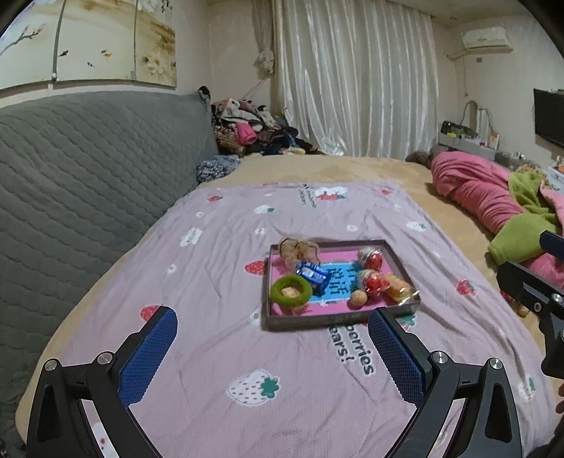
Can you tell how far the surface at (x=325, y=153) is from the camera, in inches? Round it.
Close to 92 inches.
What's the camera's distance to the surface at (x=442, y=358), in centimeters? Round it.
It's about 6 centimeters away.
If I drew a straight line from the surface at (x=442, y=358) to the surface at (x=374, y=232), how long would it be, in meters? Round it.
About 0.61 meters.
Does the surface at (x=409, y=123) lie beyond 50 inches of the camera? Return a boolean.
true
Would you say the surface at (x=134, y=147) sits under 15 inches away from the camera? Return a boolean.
false
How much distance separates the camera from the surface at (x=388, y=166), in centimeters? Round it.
Roughly 138 centimeters.
